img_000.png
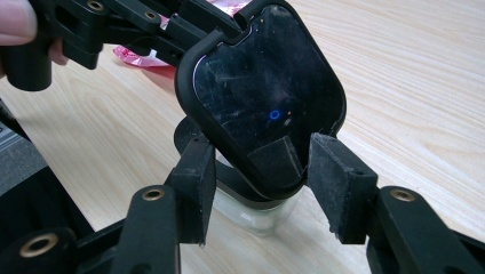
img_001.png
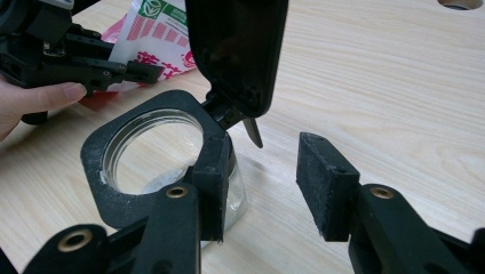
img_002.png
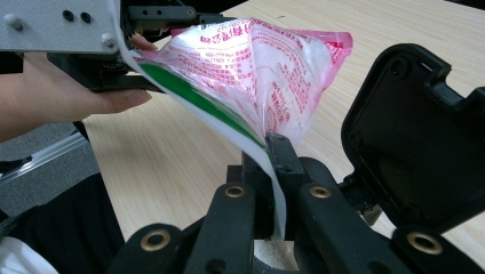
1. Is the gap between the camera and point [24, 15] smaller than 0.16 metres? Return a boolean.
True
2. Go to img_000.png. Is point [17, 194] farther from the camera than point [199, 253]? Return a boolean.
True
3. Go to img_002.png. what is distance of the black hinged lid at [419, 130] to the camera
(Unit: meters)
0.107 metres.
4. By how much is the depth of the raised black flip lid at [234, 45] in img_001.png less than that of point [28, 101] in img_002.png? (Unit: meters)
0.086 metres.
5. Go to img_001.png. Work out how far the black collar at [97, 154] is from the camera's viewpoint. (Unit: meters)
0.137 metres.
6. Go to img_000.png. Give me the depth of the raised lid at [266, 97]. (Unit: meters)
0.130 metres.
